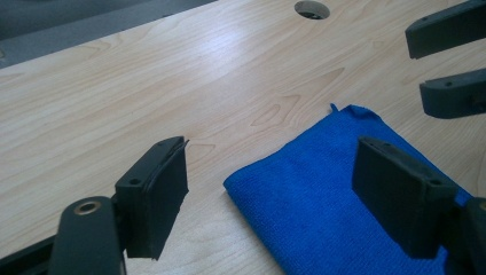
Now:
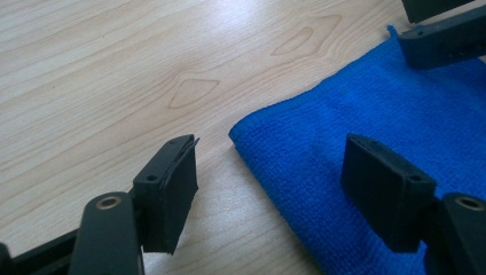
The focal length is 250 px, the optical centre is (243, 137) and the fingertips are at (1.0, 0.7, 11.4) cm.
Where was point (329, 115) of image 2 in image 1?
[289, 168]
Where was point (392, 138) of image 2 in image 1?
[330, 184]
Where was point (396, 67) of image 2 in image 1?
[335, 133]
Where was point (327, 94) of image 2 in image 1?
[288, 154]
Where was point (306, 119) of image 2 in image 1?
[274, 172]
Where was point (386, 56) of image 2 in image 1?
[329, 126]
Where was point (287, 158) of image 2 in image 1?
[260, 199]
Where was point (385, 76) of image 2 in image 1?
[327, 140]
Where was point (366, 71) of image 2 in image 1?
[315, 137]
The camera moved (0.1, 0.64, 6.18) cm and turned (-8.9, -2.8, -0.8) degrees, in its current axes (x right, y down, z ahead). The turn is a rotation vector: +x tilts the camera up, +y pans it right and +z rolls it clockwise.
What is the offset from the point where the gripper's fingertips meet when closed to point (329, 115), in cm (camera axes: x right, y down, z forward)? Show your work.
Match in image 1: (289, 168)
Lens distortion: small
Corrected for the turn = (289, 168) rotated by (8.9, 2.8, 0.8) degrees = (301, 130)
Parallax in x = 301 − 329 = -28 px
Pixels from centre = 301 − 243 = 58 px
Depth = (focal length × move right − pixels from centre × move ahead) / parallax = (250 × 0.1 − 58 × 6.18) / (-28) = (25 − 358.44) / (-28) = -333.44 / (-28) = 11.9 cm
Right of the camera = (x − centre x) × depth / focal length = (329 − 243) × 11.9 / 250 = 4.1 cm
Down from the camera = (y − centre y) × depth / focal length = (115 − 137) × 11.9 / 250 = -1.0 cm
From the fingertips = (right, down, depth) − fingertips = (4.1, -1.0, 11.9) − (1.0, 0.7, 11.4) = (3.1, -1.7, 0.5) cm
Between the fingers? maybe
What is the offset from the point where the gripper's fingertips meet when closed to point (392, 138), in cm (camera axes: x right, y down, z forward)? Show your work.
Match in image 1: (330, 184)
Lens distortion: small
Corrected for the turn = (330, 184) rotated by (8.9, 2.8, 0.8) degrees = (342, 146)
Parallax in x = 342 − 392 = -50 px
Pixels from centre = 342 − 243 = 99 px
Depth = (focal length × move right − pixels from centre × move ahead) / parallax = (250 × 0.1 − 99 × 6.18) / (-50) = (25 − 611.82) / (-50) = -586.82 / (-50) = 11.7 cm
Right of the camera = (x − centre x) × depth / focal length = (392 − 243) × 11.7 / 250 = 7.0 cm
Down from the camera = (y − centre y) × depth / focal length = (138 − 137) × 11.7 / 250 = 0.0 cm
From the fingertips = (right, down, depth) − fingertips = (7.0, 0.0, 11.7) − (1.0, 0.7, 11.4) = (6.0, -0.7, 0.3) cm
Between the fingers? no
